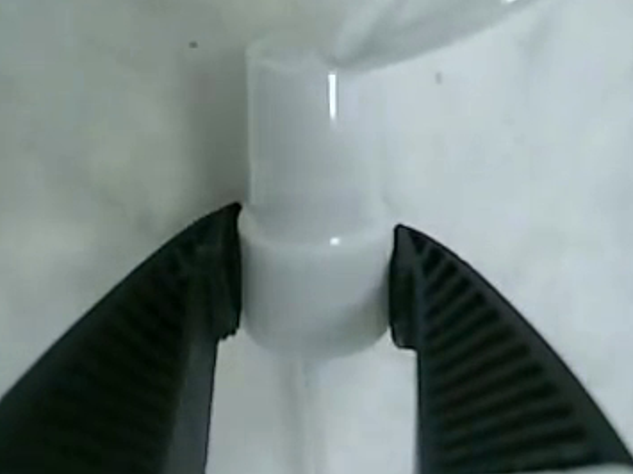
the spot at pixel x=59, y=237 vs the spot at pixel x=154, y=344 depth delta:
1 inch
the spot at pixel x=113, y=362 depth:
4 inches
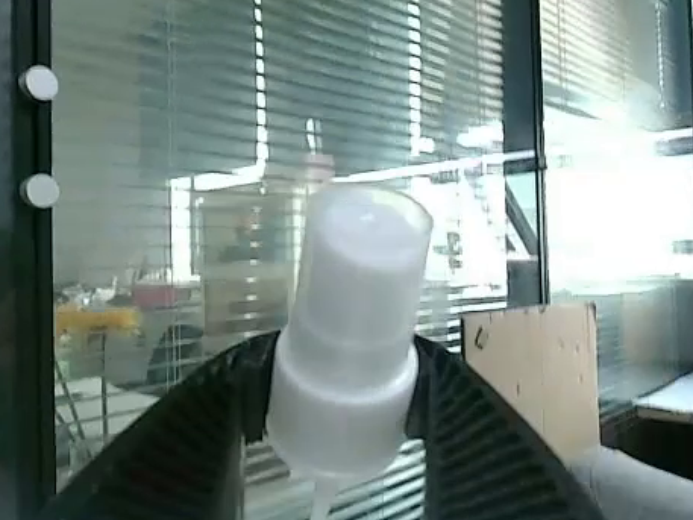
the spot at pixel x=634, y=353 vs the spot at pixel x=185, y=338 depth delta:
36 inches
the spot at pixel x=20, y=317 depth:
24 inches
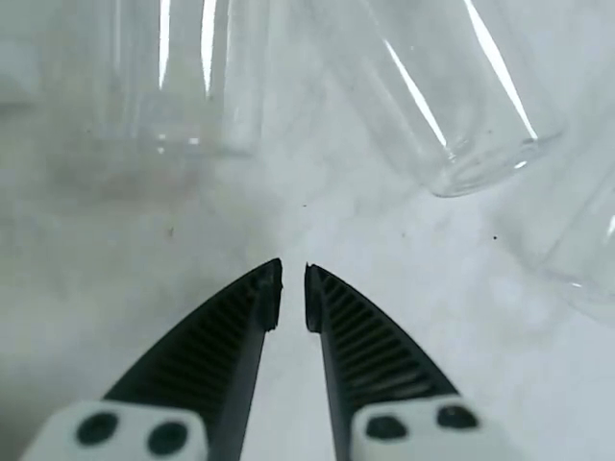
the spot at pixel x=80, y=395 depth:
6 inches
